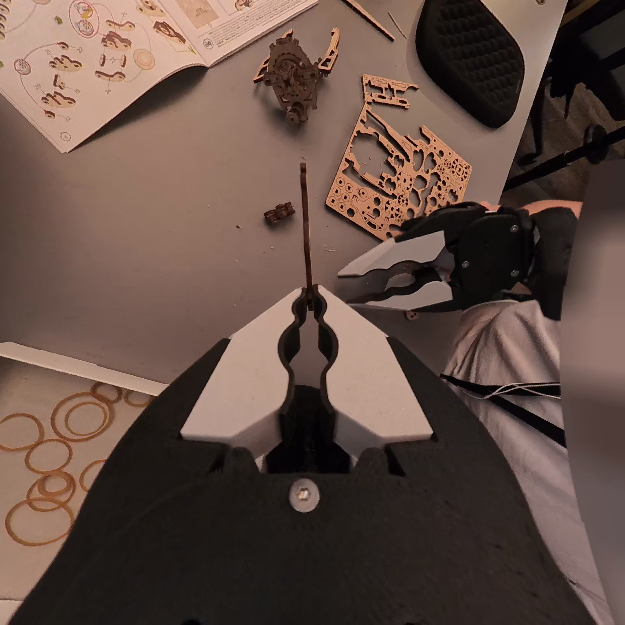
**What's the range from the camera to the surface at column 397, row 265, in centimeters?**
The surface at column 397, row 265 sits about 33.0 cm away.

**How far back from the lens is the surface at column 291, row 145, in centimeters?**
Roughly 27.7 cm from the viewpoint.

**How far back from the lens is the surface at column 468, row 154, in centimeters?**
I'd say 37.2 cm.

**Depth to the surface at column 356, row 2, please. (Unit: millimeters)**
Close to 296 mm.

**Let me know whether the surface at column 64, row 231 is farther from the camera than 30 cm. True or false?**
False.

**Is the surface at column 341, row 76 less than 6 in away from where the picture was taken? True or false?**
False.

